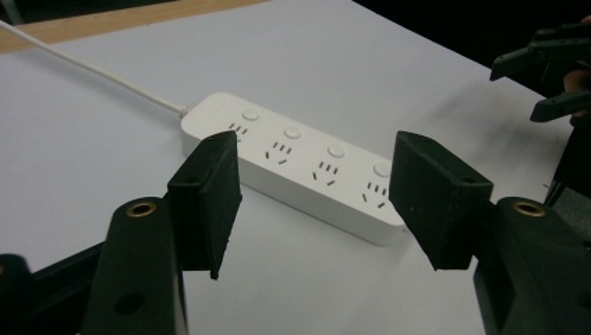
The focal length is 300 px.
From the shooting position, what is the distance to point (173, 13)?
0.48 m

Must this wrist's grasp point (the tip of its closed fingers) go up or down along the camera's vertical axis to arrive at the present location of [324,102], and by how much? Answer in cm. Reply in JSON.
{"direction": "up", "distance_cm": 7.4}

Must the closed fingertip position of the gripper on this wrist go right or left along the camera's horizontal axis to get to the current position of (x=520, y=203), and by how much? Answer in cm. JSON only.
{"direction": "right", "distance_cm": 5.1}

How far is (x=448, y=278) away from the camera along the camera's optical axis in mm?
235

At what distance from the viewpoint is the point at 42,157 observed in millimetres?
247

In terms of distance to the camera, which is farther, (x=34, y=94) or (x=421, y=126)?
(x=421, y=126)

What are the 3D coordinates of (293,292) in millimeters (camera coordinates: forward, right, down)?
(208, -2, 86)

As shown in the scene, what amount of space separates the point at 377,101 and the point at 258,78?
152mm

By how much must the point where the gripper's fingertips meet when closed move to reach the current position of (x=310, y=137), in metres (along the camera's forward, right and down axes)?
(0.163, 0.008, -0.022)

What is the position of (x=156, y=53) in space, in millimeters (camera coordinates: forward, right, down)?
(374, -172, -141)

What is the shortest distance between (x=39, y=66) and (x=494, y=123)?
1.790 feet

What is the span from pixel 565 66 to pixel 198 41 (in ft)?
1.42

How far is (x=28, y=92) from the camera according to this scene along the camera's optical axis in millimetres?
293

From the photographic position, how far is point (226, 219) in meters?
0.09

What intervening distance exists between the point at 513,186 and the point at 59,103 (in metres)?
0.47

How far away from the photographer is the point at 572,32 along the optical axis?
0.30m

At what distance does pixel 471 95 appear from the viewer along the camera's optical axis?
440 mm

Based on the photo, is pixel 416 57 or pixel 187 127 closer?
pixel 187 127

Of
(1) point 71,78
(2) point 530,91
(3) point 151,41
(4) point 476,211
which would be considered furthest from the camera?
(2) point 530,91

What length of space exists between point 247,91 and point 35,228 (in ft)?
0.76

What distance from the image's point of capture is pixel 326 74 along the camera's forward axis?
40.8cm

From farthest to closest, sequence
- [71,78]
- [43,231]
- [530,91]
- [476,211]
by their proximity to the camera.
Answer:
[530,91] → [71,78] → [43,231] → [476,211]

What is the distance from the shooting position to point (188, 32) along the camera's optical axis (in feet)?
1.38

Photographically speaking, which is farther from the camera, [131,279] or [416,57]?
[416,57]

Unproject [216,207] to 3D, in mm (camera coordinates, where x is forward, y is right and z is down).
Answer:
(83, -22, 11)

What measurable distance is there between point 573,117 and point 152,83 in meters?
0.47

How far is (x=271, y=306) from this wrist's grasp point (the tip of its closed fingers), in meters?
0.13
